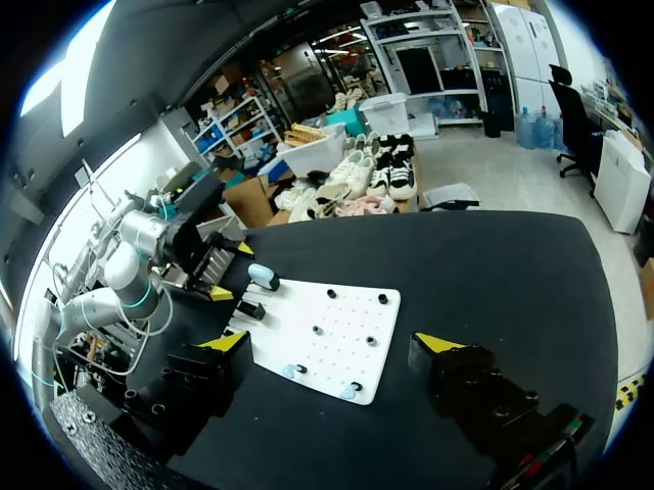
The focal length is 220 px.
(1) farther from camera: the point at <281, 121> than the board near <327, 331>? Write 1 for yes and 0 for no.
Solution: 1
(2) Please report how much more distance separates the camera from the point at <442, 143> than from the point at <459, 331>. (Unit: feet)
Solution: 6.1
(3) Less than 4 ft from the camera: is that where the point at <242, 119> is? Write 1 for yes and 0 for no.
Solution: 0
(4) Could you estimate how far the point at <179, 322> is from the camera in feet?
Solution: 1.5
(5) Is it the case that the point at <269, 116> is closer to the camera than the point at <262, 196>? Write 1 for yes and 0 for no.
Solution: 0
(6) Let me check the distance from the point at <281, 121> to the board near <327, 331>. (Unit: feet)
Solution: 12.2
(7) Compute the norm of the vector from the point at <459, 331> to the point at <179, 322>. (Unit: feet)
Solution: 2.1
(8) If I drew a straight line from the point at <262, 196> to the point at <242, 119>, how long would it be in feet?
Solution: 8.3
